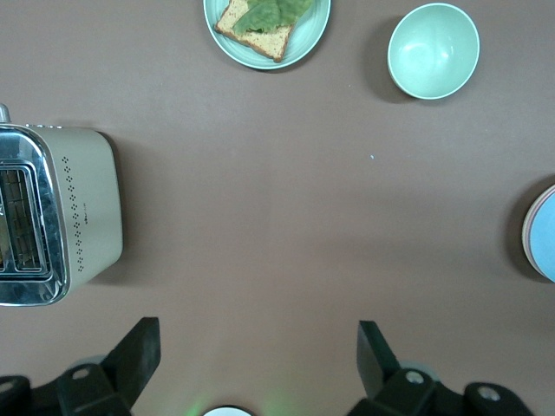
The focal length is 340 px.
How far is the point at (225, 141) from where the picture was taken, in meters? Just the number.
0.588
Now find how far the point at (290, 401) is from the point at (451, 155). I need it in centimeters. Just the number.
57.3
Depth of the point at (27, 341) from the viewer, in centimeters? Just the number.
68.2
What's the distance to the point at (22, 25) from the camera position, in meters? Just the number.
0.559
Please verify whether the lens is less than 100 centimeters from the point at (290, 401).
yes
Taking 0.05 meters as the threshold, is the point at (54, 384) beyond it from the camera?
yes
